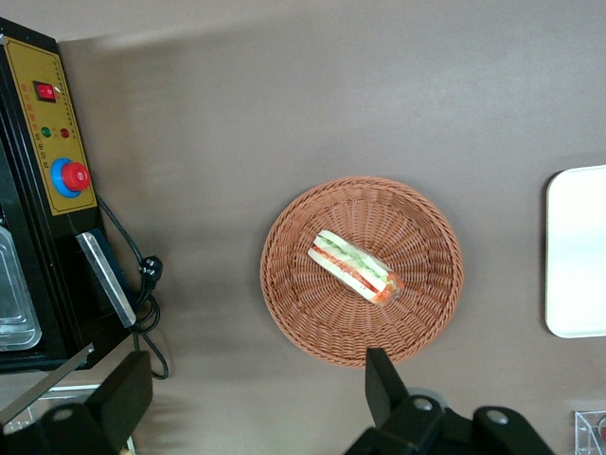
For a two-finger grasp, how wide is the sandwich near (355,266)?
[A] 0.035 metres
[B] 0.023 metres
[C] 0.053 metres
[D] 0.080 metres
C
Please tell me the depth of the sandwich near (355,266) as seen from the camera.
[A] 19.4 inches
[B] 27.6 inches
A
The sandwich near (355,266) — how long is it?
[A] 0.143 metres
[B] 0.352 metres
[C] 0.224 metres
A
